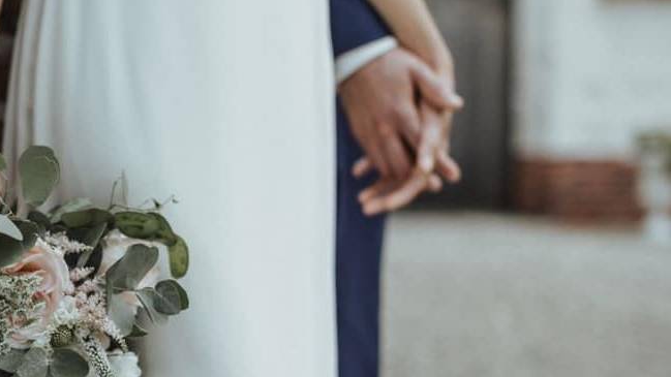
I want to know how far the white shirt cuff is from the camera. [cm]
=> 175 centimetres
